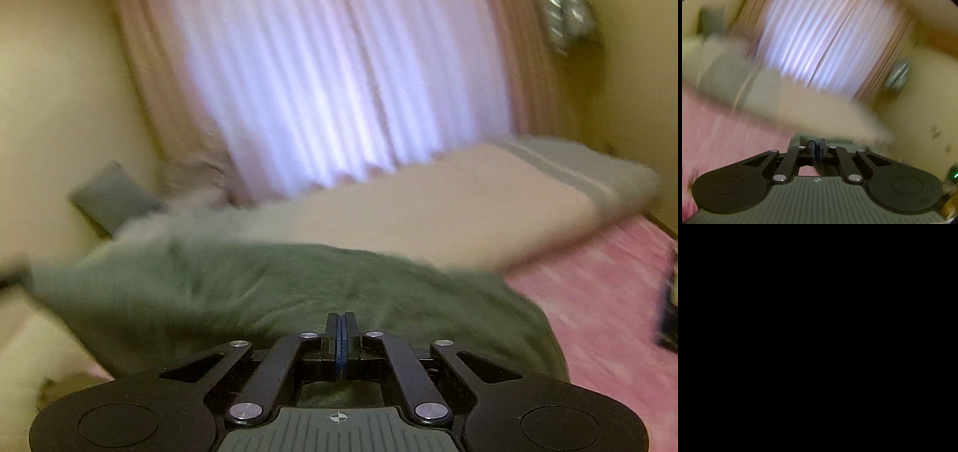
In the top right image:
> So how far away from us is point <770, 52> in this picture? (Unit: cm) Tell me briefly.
Point <770, 52> sits 155.2cm from the camera.
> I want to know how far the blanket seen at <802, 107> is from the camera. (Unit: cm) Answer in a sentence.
As far as I can tell, the blanket seen at <802, 107> is 96.0cm from the camera.
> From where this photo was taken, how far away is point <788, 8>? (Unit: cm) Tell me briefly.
Point <788, 8> sits 124.4cm from the camera.
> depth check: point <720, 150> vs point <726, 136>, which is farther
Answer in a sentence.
Checking point <720, 150> against point <726, 136>, the farther from the camera turns out to be point <726, 136>.
